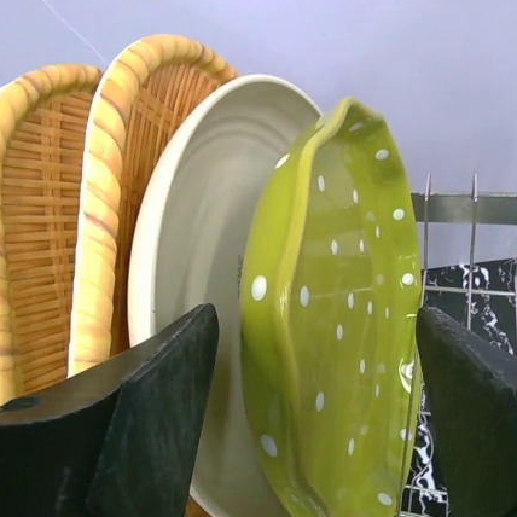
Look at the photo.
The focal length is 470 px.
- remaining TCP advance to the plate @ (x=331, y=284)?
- Approximately 1.5 inches.
